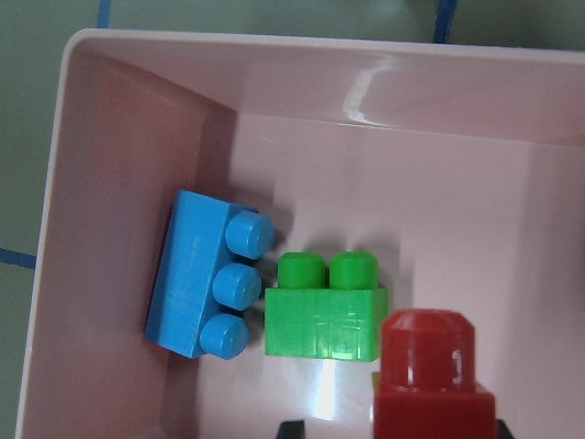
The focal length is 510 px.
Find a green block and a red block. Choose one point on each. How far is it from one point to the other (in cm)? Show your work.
Green block: at (313, 323), depth ≈ 27.7 cm
Red block: at (435, 432), depth ≈ 13.8 cm
Gap in the image plane ≈ 4.6 cm
Depth gap = 27.7 − 13.8 = 13.9 cm
Distance = √(gap in the image plane² + depth gap²) = √(4.6² + 13.9²) = 14.6 cm
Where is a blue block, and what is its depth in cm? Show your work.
Position in the image: (209, 282)
Edge pixels: (189, 357), (229, 203)
Apparent span = √((229 − 189)² + (357 − 203)²) = 159 px
Actual span ≈ 9.5 cm
Distance from the camera = focal length × actual span ÷ apparent span = 510 × 9.5 ÷ 159 = 30.5 cm
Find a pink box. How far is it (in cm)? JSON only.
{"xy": [520, 186], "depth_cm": 27.5}
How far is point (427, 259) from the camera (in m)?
0.291
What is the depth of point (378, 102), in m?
0.254
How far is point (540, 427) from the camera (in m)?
0.274
